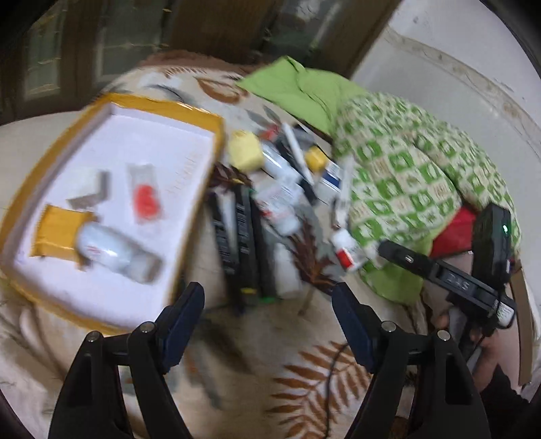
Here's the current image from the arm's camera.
which nearer the surface at <225, 89> or the surface at <184, 240> ... the surface at <184, 240>
estimated depth of the surface at <213, 189> ... 26.1 centimeters
the surface at <316, 198> depth estimate ... 32.0 centimeters
